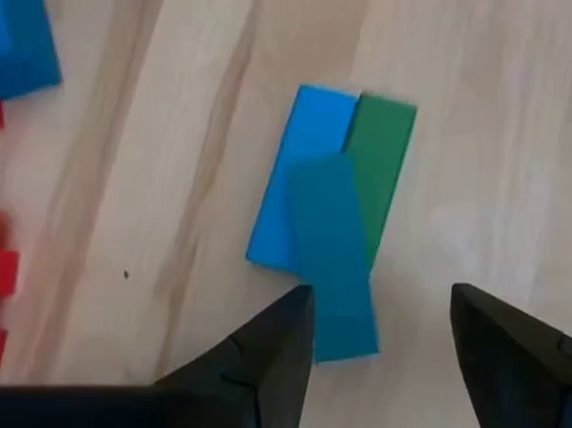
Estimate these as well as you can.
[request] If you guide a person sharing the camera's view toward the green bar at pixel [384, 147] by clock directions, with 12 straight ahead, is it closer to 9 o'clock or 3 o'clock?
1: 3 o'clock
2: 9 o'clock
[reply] 1
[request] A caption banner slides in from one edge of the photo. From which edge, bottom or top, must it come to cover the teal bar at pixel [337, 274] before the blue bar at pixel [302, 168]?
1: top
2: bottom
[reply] 2
